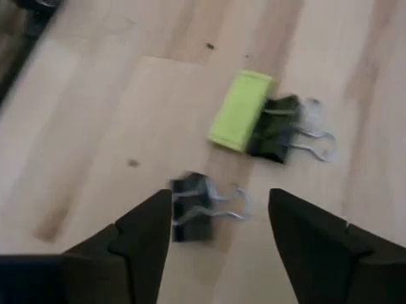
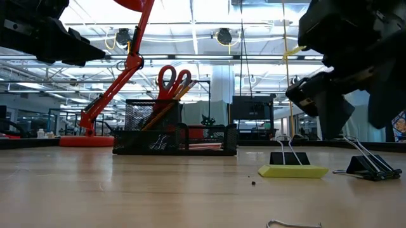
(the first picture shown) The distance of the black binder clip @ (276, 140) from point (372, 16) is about 95 millimetres.
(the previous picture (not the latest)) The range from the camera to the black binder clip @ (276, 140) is 140 millimetres.
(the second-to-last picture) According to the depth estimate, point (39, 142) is 181 millimetres from the camera.
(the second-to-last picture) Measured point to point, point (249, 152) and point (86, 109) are 112 millimetres apart.
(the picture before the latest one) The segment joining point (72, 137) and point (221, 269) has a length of 124 millimetres.
